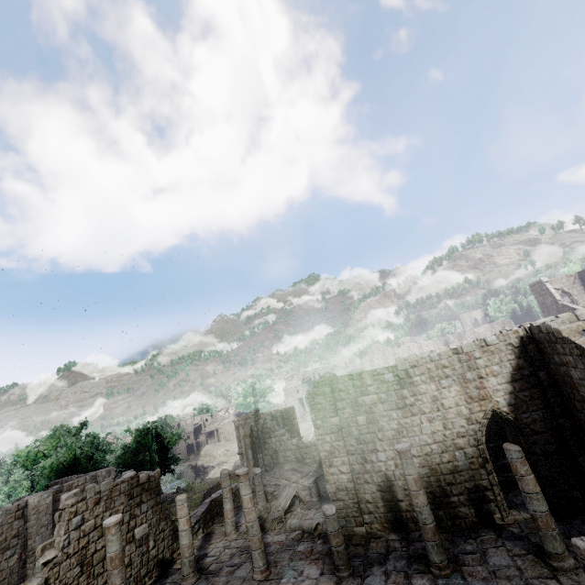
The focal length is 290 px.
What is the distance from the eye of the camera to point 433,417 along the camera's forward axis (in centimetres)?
1332

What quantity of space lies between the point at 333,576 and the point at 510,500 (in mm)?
8543

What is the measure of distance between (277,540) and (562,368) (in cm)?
1478

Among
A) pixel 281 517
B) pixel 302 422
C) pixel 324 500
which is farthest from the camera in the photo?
pixel 302 422

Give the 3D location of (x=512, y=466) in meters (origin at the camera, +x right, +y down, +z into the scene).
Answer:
(7.34, 5.84, 9.77)

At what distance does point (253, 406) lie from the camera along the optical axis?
244 ft

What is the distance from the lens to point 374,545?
40.2 feet

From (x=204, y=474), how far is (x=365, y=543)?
5842cm

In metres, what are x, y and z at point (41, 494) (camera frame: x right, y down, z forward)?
(-17.37, 14.09, 20.28)

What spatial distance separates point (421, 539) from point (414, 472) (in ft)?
12.9

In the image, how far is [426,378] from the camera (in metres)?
13.7

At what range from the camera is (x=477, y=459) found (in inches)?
490

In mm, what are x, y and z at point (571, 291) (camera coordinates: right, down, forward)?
(29898, -22, 31394)

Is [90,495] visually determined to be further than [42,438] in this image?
No

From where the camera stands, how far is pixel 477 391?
42.4ft

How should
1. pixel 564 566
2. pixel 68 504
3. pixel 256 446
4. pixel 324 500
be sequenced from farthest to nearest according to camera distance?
pixel 256 446
pixel 324 500
pixel 68 504
pixel 564 566

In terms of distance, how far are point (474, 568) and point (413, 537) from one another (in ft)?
9.55

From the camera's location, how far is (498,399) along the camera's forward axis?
12611mm

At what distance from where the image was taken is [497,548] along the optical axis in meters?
10.3

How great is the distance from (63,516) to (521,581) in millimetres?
16181

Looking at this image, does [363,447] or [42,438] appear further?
[42,438]

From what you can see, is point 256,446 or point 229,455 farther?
point 229,455

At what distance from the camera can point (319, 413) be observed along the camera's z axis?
14.6 meters
